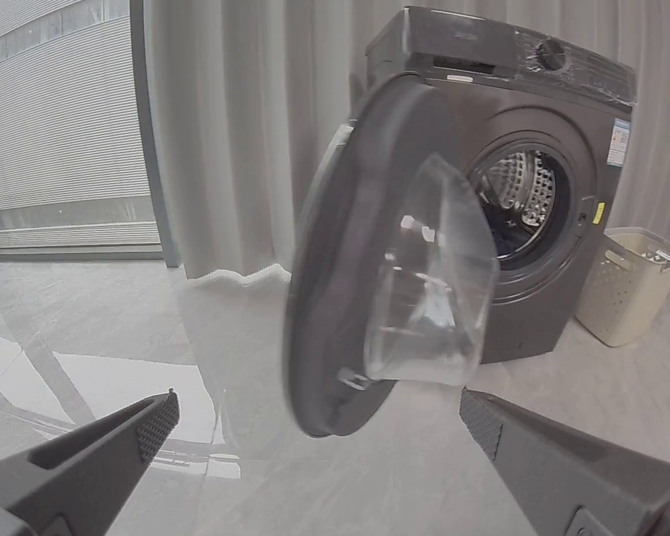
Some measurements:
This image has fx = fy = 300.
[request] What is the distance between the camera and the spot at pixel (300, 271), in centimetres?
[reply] 18.9 cm
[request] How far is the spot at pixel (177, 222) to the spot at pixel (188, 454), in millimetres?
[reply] 789 mm
